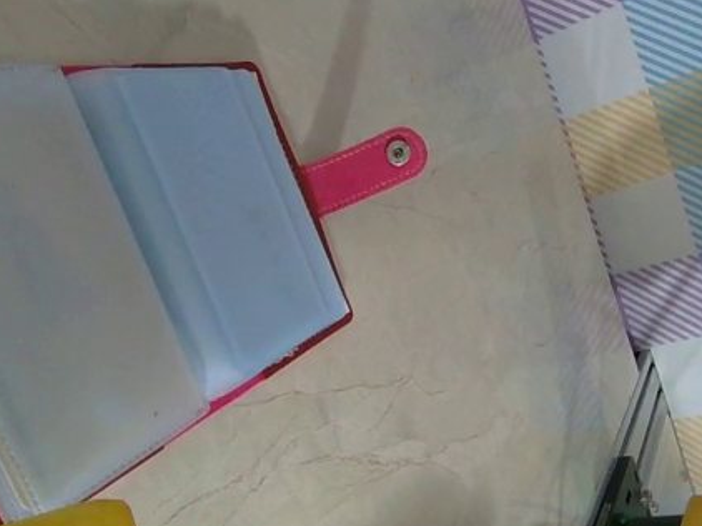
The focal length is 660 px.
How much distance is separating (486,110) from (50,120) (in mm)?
346

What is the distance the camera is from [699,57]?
61.6cm

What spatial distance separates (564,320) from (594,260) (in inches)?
5.39

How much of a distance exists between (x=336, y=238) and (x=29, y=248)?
138 millimetres

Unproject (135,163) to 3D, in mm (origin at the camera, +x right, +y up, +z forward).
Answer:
(-59, 27, 186)

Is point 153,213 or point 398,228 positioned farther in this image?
point 398,228

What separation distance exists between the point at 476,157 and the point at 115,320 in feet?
0.995

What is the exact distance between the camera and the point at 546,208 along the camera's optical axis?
51.8 cm

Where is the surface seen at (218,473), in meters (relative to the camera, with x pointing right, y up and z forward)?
(-0.039, -0.062, 0.193)

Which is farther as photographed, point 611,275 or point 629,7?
point 611,275

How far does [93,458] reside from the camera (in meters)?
0.150

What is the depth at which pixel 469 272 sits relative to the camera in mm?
368

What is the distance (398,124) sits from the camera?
0.344 meters

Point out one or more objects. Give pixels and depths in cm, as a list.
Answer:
- card holder (97, 268): 16.6 cm

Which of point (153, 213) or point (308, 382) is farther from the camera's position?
point (308, 382)

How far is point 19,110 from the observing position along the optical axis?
0.161m

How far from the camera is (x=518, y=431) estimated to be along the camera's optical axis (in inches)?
14.47

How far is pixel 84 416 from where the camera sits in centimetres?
15.1
